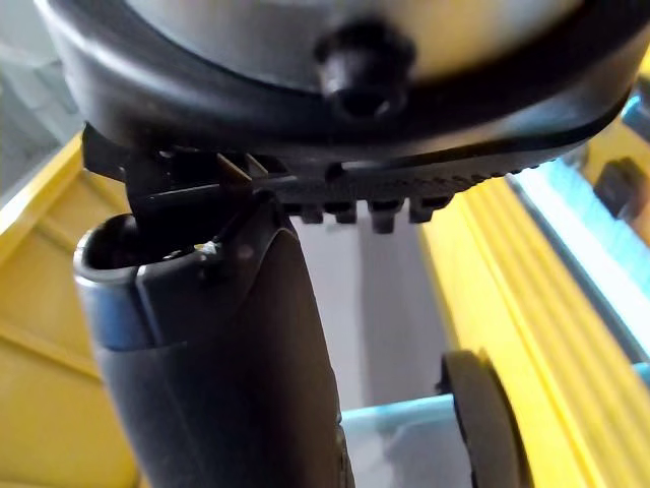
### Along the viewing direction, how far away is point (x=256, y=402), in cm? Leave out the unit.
6.5

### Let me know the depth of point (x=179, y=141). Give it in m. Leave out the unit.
0.062

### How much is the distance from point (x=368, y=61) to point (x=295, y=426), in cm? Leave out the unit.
7.9

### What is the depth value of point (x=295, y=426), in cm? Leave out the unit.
7.4

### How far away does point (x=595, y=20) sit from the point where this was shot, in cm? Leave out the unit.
5.0

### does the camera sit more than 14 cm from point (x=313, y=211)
no

